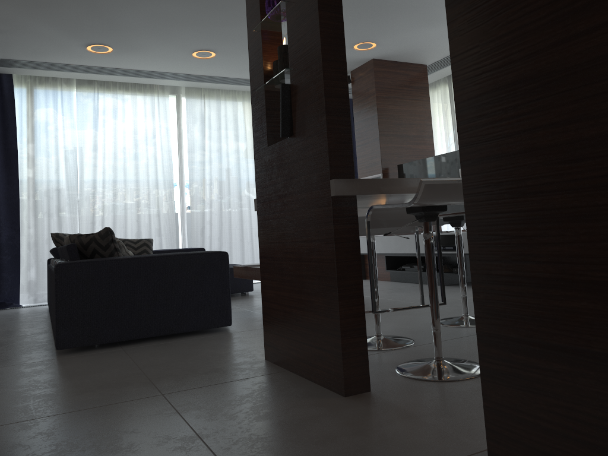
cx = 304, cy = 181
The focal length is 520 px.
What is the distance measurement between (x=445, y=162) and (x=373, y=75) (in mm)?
1472

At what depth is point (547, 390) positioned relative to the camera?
43.0 inches

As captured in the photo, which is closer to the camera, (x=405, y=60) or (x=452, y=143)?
(x=405, y=60)

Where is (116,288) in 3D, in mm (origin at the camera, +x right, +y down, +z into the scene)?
(-1079, 617, 3020)

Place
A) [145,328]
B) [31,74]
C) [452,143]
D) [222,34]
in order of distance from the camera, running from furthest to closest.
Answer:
[452,143] → [31,74] → [222,34] → [145,328]

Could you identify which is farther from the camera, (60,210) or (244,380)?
(60,210)

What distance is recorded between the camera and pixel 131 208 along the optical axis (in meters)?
6.37

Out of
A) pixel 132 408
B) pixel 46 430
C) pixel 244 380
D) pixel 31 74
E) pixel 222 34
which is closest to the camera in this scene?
pixel 46 430

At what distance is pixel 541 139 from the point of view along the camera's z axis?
1.10 meters

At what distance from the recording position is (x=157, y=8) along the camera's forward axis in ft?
14.6

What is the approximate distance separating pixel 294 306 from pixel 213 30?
352 cm

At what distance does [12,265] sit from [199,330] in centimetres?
335

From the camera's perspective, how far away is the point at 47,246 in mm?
5875

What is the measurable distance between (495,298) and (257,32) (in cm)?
175

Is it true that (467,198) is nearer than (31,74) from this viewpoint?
Yes

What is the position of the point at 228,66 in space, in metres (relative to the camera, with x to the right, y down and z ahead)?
(-0.87, -1.32, 6.02)

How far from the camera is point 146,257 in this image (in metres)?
3.12

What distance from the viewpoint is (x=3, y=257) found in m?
5.60

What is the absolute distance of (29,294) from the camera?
5.77 meters

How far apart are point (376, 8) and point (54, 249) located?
356 centimetres

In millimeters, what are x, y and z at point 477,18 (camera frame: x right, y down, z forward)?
(414, -391, 1256)

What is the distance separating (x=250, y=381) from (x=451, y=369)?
2.59ft

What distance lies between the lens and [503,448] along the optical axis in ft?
3.93
